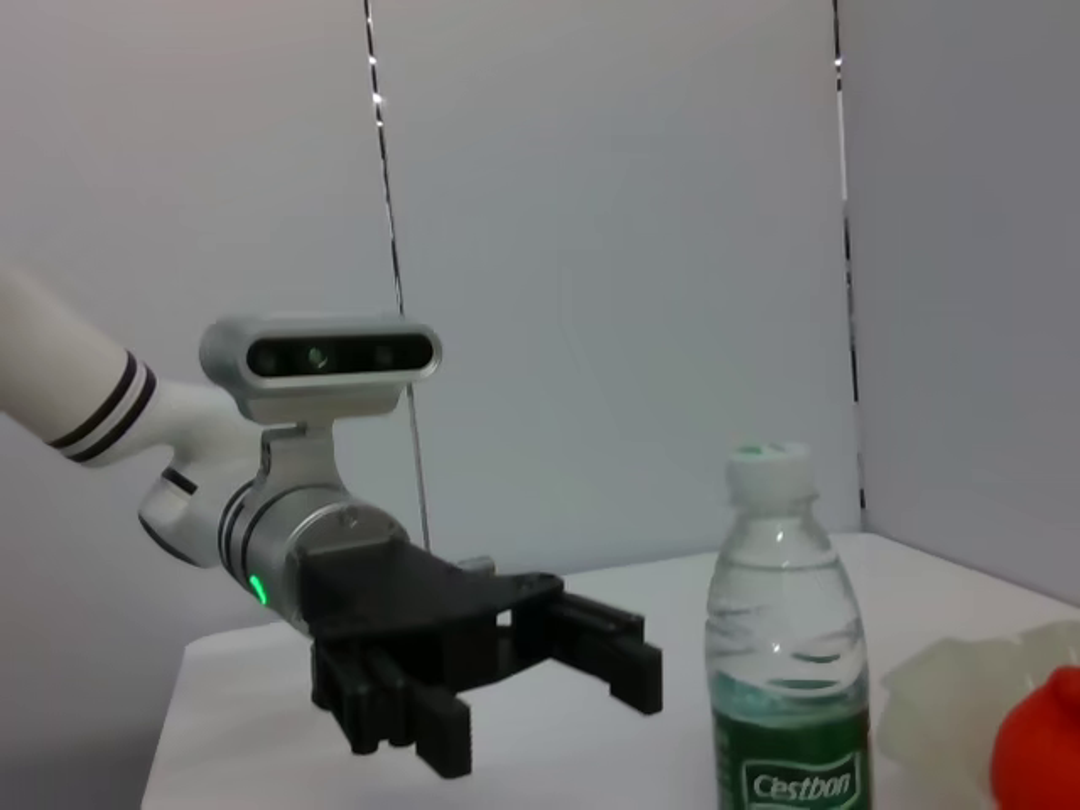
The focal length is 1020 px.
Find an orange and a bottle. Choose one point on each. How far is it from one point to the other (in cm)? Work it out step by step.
Orange: pixel (1040, 750), depth ~ 41.6 cm
Bottle: pixel (785, 640), depth ~ 37.7 cm
Offset in the image plane ~ 12.3 cm
Depth offset = 41.6 - 37.7 = 3.9 cm
Distance = sqrt(offset in the image plane**2 + depth offset**2) = sqrt(12.3**2 + 3.9**2) = 12.9 cm
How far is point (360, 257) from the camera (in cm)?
84.6
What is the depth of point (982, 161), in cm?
76.2
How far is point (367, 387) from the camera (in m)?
0.436
